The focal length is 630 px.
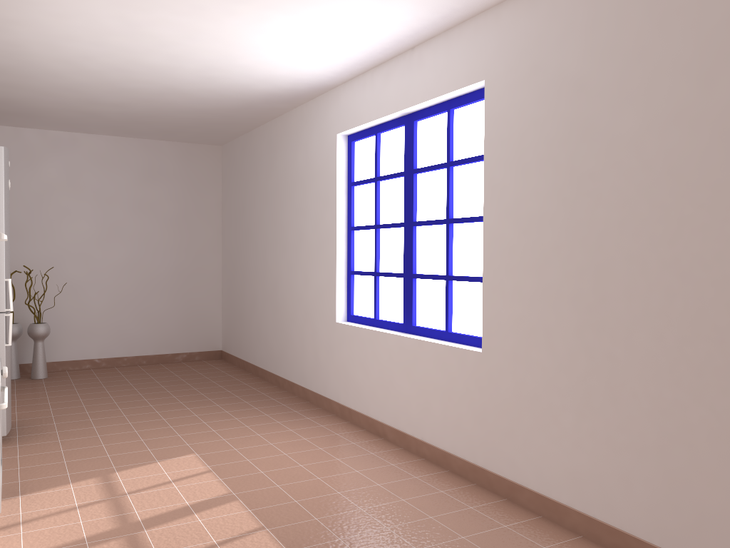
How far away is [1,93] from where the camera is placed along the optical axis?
16.5 ft

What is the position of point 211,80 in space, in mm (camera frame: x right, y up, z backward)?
(-1130, 1419, -4651)

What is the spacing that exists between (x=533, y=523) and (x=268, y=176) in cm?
417

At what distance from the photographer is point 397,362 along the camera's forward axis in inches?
161

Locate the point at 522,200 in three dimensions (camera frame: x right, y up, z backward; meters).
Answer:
(0.77, 0.36, -3.08)

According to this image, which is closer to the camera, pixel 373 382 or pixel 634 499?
pixel 634 499

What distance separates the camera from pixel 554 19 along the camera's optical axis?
9.46 ft

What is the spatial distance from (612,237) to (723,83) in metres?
0.70

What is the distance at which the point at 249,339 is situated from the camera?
6595mm

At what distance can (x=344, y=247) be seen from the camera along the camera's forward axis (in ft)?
16.0

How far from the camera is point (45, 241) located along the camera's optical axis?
21.4 feet

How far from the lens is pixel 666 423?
7.90 ft

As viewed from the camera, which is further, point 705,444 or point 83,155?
point 83,155

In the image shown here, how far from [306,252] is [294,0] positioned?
2450 mm

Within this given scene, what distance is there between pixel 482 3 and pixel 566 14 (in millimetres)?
534

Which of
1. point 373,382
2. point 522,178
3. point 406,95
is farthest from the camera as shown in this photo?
point 373,382

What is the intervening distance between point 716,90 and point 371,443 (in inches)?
111

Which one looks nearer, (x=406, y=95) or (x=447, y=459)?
(x=447, y=459)

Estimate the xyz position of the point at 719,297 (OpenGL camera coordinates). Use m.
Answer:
(1.25, -0.08, -2.23)

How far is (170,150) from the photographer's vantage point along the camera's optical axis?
23.4ft

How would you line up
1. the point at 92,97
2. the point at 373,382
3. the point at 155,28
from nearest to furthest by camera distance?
the point at 155,28
the point at 373,382
the point at 92,97

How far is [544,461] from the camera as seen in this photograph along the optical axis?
297cm

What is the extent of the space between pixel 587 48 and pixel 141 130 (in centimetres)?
501
